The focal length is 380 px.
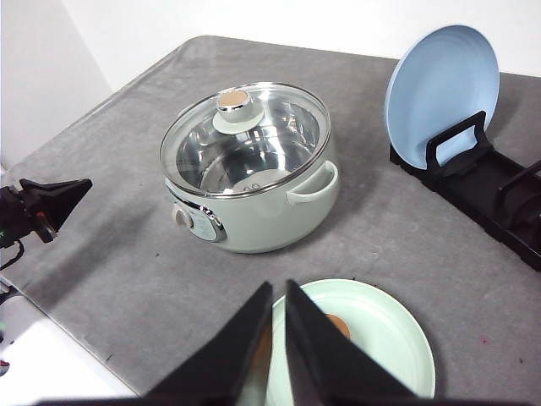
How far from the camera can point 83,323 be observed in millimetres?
531

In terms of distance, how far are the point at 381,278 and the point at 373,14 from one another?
22.90 inches

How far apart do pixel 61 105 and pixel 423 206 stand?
4.754ft

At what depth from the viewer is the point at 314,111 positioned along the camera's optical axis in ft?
1.783

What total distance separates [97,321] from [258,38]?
0.793m

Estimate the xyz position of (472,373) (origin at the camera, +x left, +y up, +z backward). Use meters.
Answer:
(-0.203, -0.180, -0.402)

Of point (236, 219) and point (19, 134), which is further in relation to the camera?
point (19, 134)

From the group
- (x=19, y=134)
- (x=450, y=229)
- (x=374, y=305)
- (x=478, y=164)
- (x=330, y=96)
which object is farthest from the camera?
(x=19, y=134)

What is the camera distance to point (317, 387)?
0.070 meters

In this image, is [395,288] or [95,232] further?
[95,232]

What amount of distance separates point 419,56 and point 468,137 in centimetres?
15.4

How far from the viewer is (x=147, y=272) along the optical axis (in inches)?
22.38

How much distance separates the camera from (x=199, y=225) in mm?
501

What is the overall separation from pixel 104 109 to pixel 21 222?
501 mm

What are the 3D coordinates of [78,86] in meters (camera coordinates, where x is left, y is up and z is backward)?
(0.787, 0.454, -1.515)

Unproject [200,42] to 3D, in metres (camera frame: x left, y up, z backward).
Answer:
(0.216, 0.445, -1.073)

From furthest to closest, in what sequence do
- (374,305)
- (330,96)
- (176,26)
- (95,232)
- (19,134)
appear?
(19,134)
(176,26)
(330,96)
(95,232)
(374,305)

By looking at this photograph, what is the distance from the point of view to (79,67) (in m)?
1.491

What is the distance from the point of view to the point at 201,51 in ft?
3.391

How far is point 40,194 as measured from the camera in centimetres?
50.0

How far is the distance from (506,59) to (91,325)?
828 mm

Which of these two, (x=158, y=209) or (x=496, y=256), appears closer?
(x=496, y=256)

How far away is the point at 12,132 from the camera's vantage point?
1.371 m
